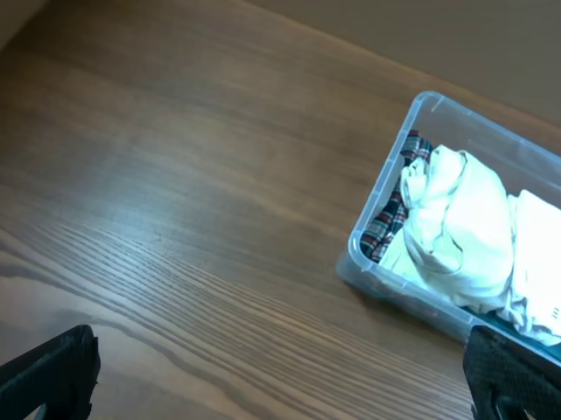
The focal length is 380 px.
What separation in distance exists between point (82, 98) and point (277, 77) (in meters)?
0.315

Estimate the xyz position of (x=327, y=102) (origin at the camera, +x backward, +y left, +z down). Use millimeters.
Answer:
(-648, -81, -185)

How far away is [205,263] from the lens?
52.0 cm

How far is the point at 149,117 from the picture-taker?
59.3 centimetres

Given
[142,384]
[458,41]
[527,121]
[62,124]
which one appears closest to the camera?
[142,384]

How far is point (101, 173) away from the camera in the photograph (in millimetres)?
549

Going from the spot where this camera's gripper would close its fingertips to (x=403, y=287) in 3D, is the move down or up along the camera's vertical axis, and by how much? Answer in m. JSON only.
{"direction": "down", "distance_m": 0.055}

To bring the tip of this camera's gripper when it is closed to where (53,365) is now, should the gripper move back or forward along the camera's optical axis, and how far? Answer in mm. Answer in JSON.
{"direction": "back", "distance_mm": 18}

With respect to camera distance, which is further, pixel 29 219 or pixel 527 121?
pixel 527 121

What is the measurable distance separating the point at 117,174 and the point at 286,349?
0.343 meters

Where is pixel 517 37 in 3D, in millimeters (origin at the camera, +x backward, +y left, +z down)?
(-585, -371, -271)

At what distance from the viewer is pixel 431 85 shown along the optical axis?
69.2 centimetres

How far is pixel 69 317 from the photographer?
18.62 inches

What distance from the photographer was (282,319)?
506 millimetres

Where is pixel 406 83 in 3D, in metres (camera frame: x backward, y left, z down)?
(-0.686, -0.229, -0.231)

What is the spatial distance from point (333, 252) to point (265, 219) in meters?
0.109

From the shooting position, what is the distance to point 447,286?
17.57 inches

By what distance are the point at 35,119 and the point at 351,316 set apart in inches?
21.44

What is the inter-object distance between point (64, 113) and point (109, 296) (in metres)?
0.294

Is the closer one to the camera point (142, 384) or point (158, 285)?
point (142, 384)

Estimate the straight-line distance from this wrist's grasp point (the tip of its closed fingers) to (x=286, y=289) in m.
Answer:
0.433

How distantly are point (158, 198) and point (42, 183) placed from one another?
0.527 ft

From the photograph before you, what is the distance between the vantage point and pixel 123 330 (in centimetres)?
47.5

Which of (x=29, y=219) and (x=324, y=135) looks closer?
(x=29, y=219)

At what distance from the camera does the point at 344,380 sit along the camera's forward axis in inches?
19.18

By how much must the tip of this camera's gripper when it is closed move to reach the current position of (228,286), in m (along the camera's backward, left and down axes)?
(-0.417, 0.070, 0.069)

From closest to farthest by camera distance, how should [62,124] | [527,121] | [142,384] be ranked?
[142,384]
[62,124]
[527,121]
